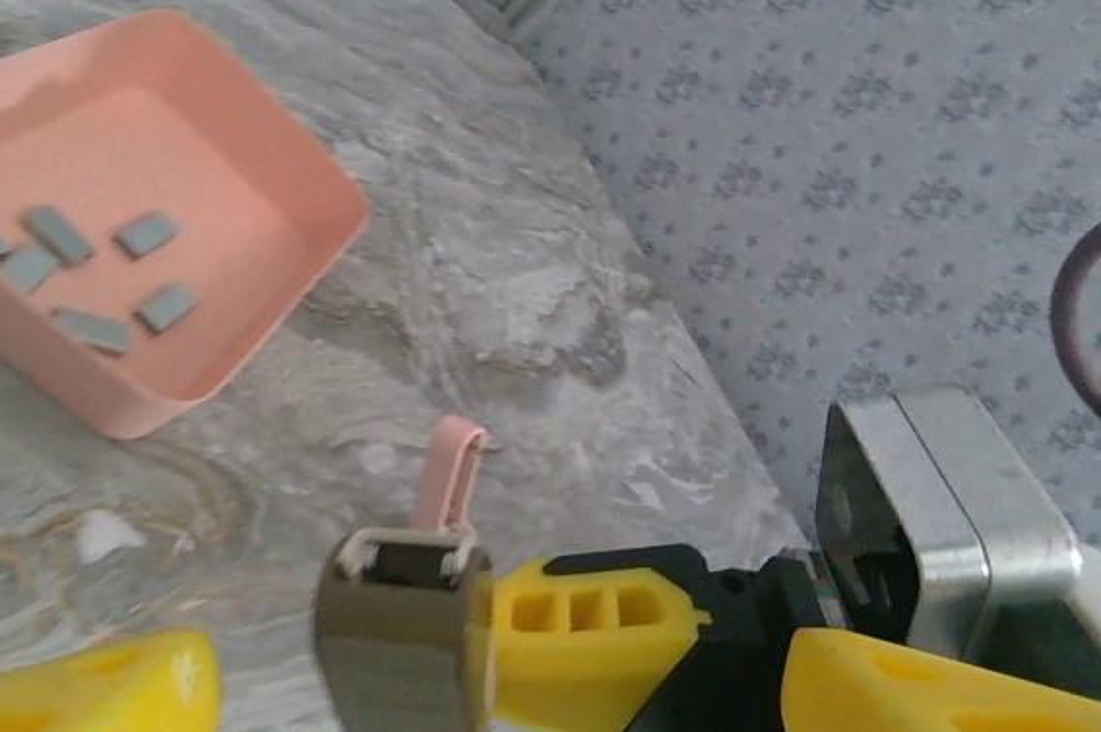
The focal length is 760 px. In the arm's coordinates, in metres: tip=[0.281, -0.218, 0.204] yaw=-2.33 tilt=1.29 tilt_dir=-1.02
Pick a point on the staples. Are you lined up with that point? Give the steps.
Staples: pixel (95, 328)
Where the gripper would land if lowered straight down: below the picture
Gap right in the picture ≈ -0.044 m
Gap up in the picture ≈ 0.169 m
Picture right, in the arm's axes = (cos(yaw), sin(yaw)) = (cos(-2.33), sin(-2.33)) = (-0.688, -0.725)
Picture up, in the arm's axes = (-sin(yaw), cos(yaw)) = (0.725, -0.688)
Move = gap right × picture right + gap up × picture up = -0.044 × (-0.688, -0.725) + 0.169 × (0.725, -0.688) = (0.153, -0.084) m
Target = tip + move = (0.281, -0.218) + (0.153, -0.084) = (0.434, -0.302) m
Length of the move = √(0.153² + (-0.084)²) = 0.175 m
Lined up (within 0.02 m)? 0.175 ≥ 0.02, so no
